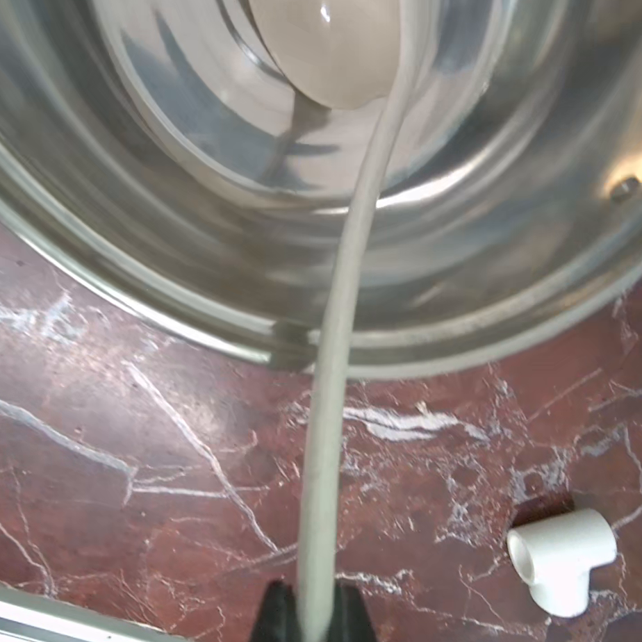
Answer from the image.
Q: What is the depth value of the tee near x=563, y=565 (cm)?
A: Its depth is about 31.2 cm.
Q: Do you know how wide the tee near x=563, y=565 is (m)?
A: About 0.067 m.
